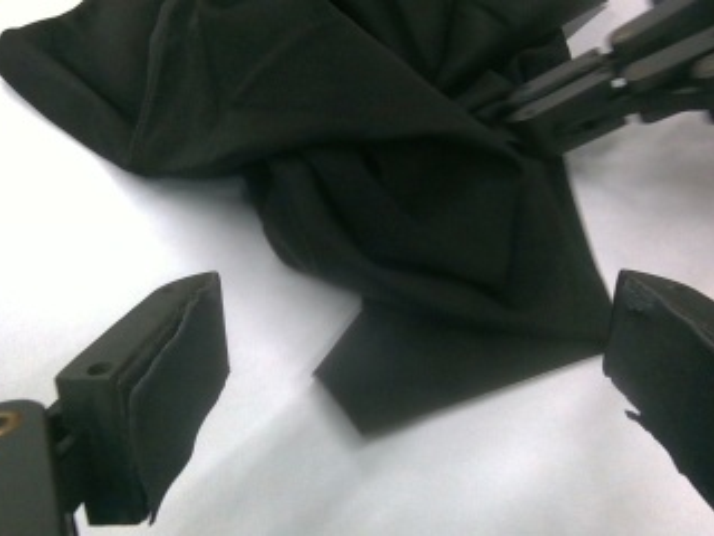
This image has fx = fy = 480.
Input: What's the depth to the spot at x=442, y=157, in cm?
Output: Roughly 13.9 cm
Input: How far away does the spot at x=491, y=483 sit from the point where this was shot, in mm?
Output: Roughly 128 mm
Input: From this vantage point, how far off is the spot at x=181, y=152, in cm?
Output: Roughly 17.2 cm
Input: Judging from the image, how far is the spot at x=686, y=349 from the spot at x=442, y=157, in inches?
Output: Roughly 3.3 in
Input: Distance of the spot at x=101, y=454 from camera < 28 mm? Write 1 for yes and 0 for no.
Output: 0
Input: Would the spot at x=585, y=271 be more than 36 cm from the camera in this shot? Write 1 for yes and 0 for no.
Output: 0
